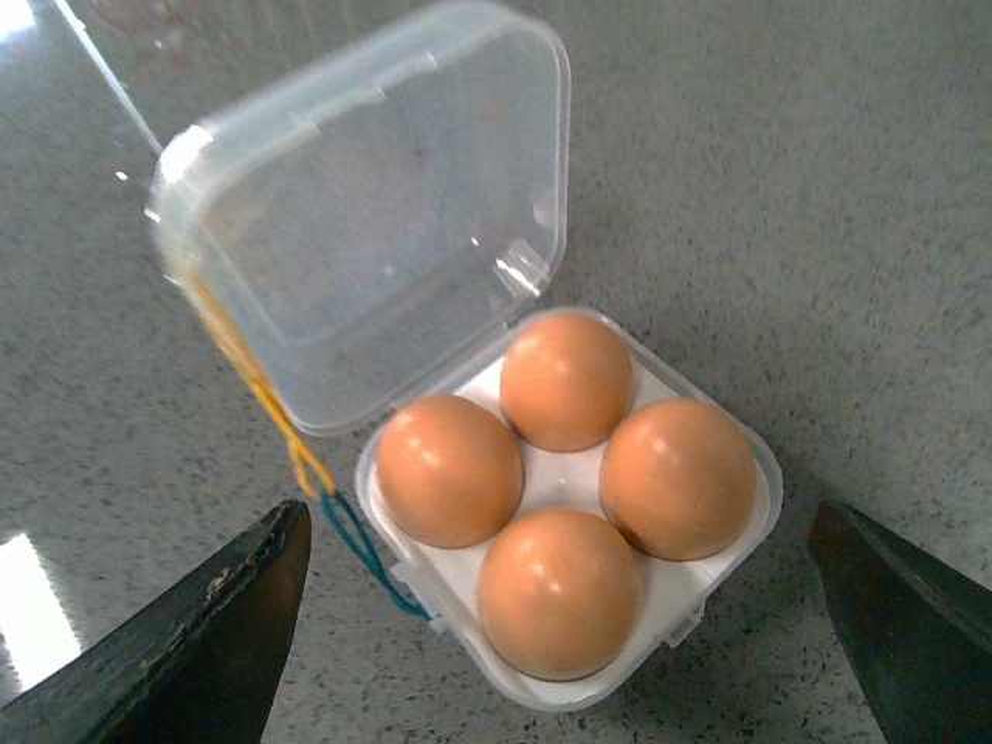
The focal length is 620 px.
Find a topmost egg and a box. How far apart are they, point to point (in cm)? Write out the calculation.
Topmost egg: pixel (566, 380), depth ≈ 17.4 cm
Box: pixel (307, 177), depth ≈ 15.0 cm
Gap across the image ≈ 8.3 cm
Depth gap = 17.4 - 15.0 = 2.4 cm
Straight-line distance = sqrt(gap across the image^2 + depth gap^2) = sqrt(8.3^2 + 2.4^2) = 8.6 cm
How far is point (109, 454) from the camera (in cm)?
23.9
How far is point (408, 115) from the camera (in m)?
0.158
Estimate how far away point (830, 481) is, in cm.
20.8
